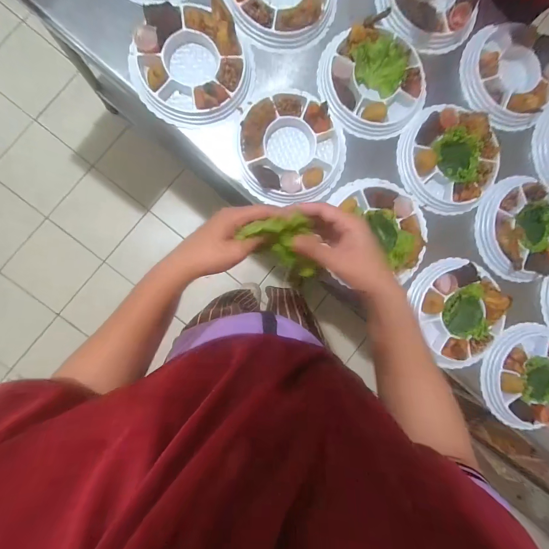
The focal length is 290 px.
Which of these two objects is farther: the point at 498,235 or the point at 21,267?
the point at 21,267

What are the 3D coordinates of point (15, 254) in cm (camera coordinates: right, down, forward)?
(-117.7, -9.3, 130.9)

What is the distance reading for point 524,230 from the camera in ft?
2.037

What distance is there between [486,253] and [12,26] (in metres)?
2.097

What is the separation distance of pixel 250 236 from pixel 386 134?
466 mm

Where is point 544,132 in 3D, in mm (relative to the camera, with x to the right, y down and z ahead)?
(596, -313, 635)

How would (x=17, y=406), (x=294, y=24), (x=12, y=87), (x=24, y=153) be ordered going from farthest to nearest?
(x=12, y=87), (x=24, y=153), (x=294, y=24), (x=17, y=406)

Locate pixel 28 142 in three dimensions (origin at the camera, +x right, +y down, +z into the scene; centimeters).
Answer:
(-106.6, -57.1, 124.9)

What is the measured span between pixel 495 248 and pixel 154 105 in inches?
29.37

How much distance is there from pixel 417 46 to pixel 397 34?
0.047 meters

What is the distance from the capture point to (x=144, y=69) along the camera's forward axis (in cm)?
52.2

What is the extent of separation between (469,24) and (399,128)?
29.2 cm

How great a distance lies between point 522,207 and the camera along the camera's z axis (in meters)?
0.613

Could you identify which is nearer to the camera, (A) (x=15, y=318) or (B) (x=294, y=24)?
(B) (x=294, y=24)

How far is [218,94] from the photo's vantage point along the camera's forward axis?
1.754 feet

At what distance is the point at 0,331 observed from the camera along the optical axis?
4.600 ft

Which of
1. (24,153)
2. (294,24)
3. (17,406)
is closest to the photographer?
(17,406)

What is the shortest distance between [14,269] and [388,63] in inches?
65.09

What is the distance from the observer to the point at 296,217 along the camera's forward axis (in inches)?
12.22

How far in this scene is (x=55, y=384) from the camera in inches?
10.28

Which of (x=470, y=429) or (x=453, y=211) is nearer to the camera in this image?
(x=453, y=211)

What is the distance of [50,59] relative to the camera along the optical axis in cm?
150.5

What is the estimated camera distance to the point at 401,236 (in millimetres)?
575
